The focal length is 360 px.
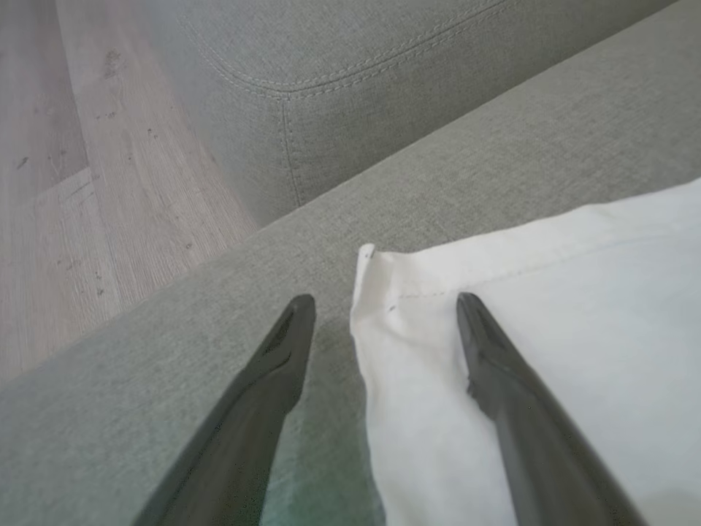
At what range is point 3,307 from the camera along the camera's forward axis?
63.9cm

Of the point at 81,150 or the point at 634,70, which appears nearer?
the point at 634,70

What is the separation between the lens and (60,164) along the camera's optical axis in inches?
31.70

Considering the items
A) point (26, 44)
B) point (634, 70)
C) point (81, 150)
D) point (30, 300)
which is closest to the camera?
point (634, 70)

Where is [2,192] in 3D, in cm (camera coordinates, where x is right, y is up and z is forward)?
(-73.8, 15.0, 79.8)

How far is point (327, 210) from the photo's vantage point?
0.14 metres

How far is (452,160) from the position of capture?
0.460 feet

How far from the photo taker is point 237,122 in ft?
0.85

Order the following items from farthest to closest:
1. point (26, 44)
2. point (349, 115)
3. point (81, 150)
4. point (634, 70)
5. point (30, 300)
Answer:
point (26, 44) → point (81, 150) → point (30, 300) → point (349, 115) → point (634, 70)

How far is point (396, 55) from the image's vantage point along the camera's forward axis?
229 mm

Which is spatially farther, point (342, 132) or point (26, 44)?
point (26, 44)

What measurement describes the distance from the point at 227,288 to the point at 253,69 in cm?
18.0

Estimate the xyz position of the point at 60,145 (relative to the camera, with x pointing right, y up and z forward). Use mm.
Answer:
(-645, 262, 841)

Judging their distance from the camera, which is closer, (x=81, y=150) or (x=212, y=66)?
(x=212, y=66)

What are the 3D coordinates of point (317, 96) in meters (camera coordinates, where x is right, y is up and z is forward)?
(-0.021, 0.105, 0.231)

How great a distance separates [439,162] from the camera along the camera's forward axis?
142mm

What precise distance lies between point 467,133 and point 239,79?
17.3 centimetres

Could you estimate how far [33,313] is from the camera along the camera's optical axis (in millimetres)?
618

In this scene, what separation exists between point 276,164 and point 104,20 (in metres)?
1.29

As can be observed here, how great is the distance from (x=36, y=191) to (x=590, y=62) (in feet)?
3.21

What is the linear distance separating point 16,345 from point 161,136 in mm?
458

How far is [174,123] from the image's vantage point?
2.601 ft

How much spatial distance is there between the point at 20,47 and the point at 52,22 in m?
0.13
